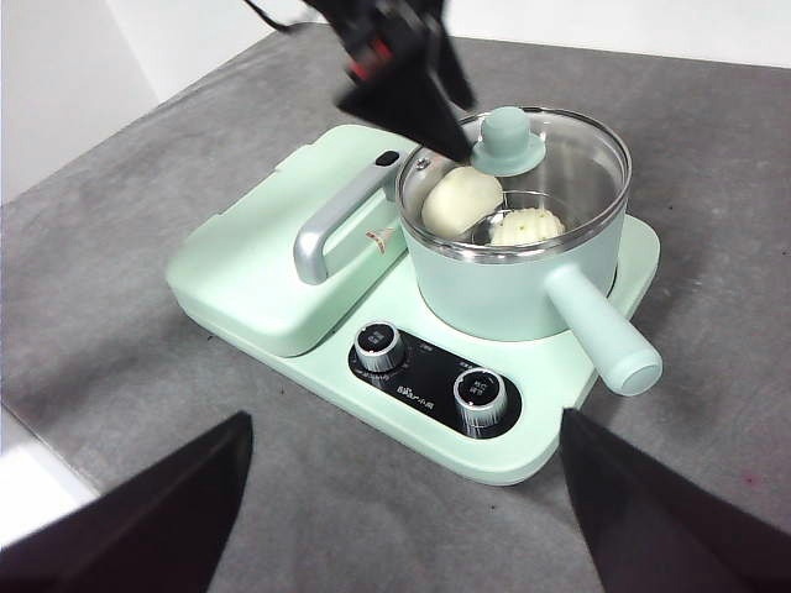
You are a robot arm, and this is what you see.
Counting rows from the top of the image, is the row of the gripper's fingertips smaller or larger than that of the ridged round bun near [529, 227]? Larger.
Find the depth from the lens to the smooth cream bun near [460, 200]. 41.2 centimetres.
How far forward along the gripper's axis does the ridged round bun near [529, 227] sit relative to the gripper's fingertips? 26.3 centimetres.
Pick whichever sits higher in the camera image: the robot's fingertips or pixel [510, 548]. The robot's fingertips.
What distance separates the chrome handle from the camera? 41.7 centimetres.
